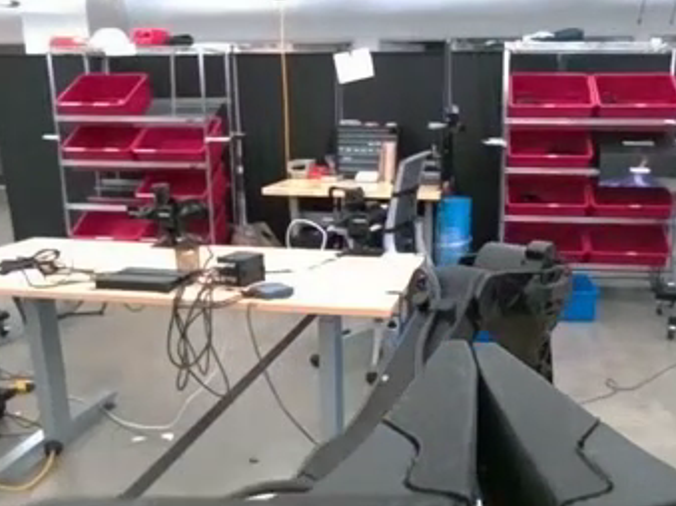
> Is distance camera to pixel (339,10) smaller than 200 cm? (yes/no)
No.
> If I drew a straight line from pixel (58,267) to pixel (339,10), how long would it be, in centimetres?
I get 378.0 cm.
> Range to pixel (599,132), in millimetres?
It's about 4168 mm away.
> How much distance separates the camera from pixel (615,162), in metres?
4.037 m from the camera.
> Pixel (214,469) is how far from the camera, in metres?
Close to 2.528 m.
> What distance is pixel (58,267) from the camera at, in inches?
Roughly 95.5 in from the viewpoint.
